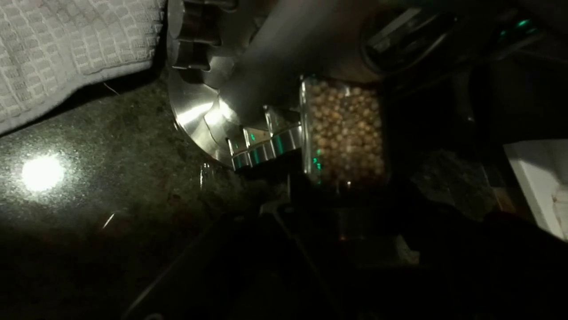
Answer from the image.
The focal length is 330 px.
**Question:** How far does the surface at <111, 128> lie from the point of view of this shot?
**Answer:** It's 33.9 centimetres away.

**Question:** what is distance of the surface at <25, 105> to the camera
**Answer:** 30.7 centimetres, roughly.

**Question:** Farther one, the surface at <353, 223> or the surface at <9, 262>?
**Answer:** I think the surface at <9, 262>.

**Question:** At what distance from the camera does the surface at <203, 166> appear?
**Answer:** 36.8 centimetres or so.

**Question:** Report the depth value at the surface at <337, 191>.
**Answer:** I'd estimate 14.1 centimetres.

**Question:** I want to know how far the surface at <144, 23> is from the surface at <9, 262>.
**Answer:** Close to 25.7 centimetres.

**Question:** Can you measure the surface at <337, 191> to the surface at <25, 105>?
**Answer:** Roughly 32.2 centimetres.

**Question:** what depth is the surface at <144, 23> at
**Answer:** I'd estimate 32.3 centimetres.

